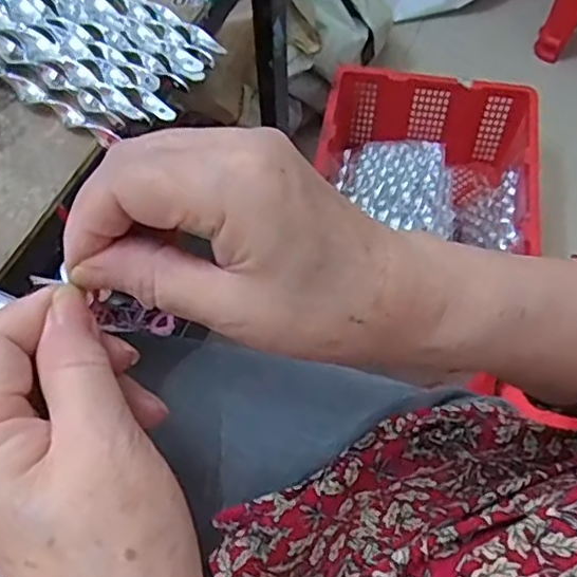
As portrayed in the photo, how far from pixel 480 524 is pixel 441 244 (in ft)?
0.377

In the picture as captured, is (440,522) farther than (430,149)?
No

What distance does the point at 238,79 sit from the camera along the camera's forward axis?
1122 millimetres

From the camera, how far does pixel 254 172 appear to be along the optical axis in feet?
0.666

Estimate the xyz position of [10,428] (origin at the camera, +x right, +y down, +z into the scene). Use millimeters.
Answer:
(-79, 40, 191)

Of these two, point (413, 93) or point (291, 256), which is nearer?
point (291, 256)

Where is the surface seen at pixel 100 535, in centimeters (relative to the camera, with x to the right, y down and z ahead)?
(-5.1, 6.7, 18.2)

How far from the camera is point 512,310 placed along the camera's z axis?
25.7 cm

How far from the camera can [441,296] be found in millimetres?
240

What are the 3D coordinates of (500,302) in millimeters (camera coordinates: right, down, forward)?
(82, 6, 256)

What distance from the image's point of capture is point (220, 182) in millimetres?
201

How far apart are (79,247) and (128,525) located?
0.294 feet

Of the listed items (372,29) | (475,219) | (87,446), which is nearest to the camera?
(87,446)

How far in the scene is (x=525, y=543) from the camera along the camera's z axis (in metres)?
0.252

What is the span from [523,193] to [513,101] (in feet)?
0.750

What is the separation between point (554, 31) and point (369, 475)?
162.0 cm

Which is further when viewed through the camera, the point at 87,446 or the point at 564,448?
the point at 564,448

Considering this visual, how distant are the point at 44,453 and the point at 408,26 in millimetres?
1694

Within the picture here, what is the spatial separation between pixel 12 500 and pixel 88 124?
282 millimetres

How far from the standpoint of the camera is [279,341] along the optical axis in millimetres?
224

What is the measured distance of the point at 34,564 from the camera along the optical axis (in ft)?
0.593

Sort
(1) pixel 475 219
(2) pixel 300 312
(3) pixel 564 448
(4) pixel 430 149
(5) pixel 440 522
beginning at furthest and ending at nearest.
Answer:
(1) pixel 475 219 → (4) pixel 430 149 → (3) pixel 564 448 → (5) pixel 440 522 → (2) pixel 300 312

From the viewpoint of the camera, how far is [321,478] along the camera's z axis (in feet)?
1.297
